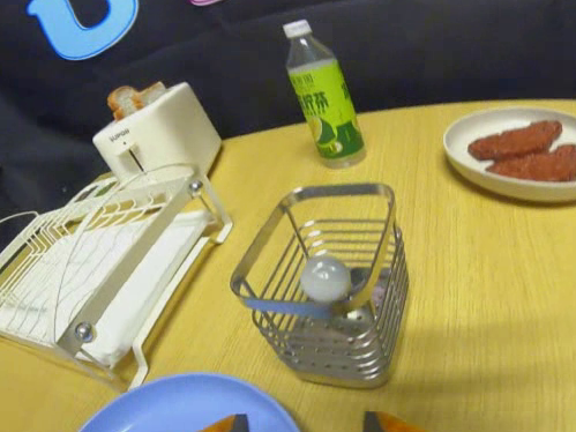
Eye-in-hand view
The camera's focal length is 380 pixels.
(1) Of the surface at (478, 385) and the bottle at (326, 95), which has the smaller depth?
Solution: surface at (478, 385)
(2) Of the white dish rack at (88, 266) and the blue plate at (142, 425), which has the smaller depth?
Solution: blue plate
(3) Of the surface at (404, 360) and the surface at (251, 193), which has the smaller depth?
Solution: surface at (404, 360)
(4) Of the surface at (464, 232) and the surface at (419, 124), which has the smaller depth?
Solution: surface at (464, 232)
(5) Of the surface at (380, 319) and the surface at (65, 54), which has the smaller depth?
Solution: surface at (380, 319)
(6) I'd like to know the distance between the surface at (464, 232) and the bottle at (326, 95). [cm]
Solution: 22.9
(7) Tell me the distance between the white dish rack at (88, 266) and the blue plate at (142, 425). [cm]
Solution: 32.7
